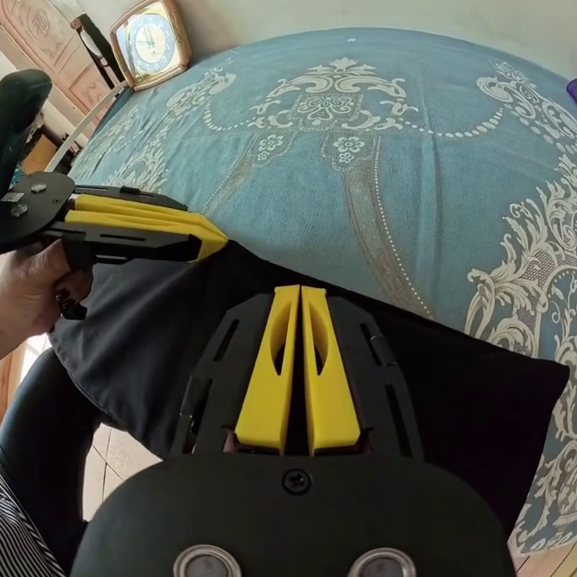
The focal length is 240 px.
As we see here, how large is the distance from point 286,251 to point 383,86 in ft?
1.335

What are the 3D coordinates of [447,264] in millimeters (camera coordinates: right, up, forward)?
(169, 27, 223)

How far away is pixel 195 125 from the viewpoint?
1.598ft

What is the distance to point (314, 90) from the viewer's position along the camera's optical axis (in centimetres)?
40.2

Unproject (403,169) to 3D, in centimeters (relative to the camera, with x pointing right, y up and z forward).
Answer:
(15.3, 15.9, 27.9)

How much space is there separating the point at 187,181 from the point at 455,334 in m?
0.475

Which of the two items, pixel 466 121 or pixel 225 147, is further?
pixel 225 147

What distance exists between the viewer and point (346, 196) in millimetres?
289

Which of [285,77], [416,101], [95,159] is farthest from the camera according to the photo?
[95,159]

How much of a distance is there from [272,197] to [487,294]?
0.959 feet

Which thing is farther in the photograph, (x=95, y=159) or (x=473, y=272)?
(x=95, y=159)

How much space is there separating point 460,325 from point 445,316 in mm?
18

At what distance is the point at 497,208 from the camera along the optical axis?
220 mm

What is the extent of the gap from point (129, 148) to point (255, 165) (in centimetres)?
55.9

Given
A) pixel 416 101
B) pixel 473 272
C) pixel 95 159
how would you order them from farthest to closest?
pixel 95 159 → pixel 416 101 → pixel 473 272

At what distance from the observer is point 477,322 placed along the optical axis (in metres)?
0.195

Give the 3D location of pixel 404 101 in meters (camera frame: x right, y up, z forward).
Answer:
(0.207, 0.340, 0.327)

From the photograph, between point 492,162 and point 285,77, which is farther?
point 285,77

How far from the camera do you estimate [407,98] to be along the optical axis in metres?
0.328

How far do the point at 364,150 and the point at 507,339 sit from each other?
11.91 inches

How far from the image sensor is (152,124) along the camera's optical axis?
595 mm

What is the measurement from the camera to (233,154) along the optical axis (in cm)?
39.2

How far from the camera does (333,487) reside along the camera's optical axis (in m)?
0.042
